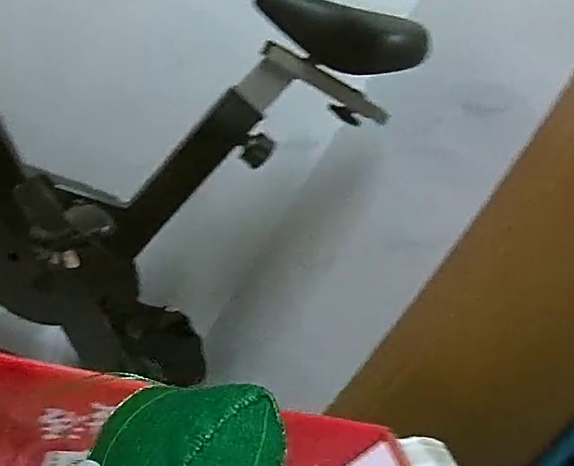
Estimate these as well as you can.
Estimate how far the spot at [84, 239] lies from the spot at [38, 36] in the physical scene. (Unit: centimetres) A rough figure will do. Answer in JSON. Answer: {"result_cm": 52}
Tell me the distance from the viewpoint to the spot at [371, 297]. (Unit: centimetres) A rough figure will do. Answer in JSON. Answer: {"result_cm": 96}
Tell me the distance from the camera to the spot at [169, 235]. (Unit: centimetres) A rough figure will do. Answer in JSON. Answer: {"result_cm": 133}
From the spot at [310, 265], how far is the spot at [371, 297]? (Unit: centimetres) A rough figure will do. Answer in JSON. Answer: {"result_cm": 24}
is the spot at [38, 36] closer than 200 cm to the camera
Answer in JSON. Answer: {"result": true}
